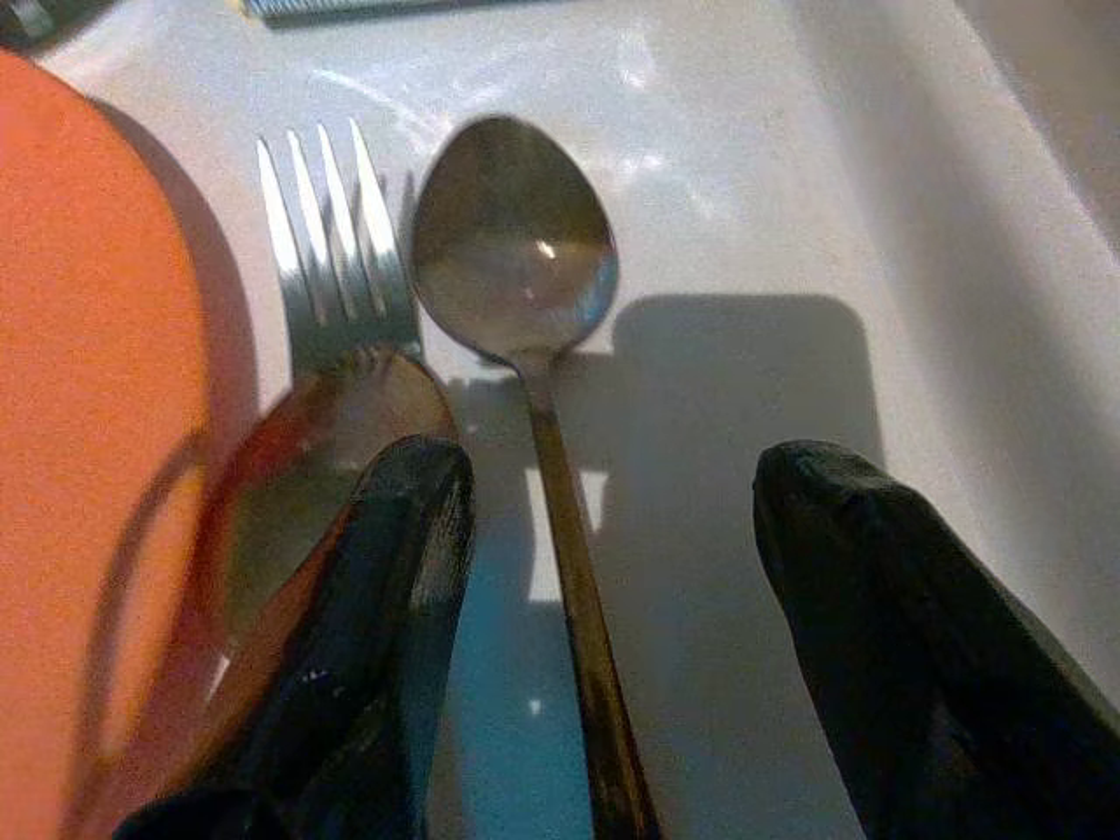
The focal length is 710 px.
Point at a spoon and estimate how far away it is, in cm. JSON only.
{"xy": [515, 261], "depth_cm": 13.2}
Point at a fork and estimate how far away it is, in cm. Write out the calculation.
Pixel: (347, 296)
Edges: (275, 258), (396, 237)
Size in pixels = sqrt((396 - 275)^2 + (258 - 237)^2) = 123 px
Actual size: about 2.3 cm
Depth = focal length * actual size / size in pixels = 710 * 2.3 / 123 = 13.3 cm
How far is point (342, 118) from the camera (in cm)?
15.9
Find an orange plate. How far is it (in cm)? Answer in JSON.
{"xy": [102, 357], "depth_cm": 11.9}
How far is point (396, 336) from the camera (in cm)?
12.9
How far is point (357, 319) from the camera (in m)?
0.130
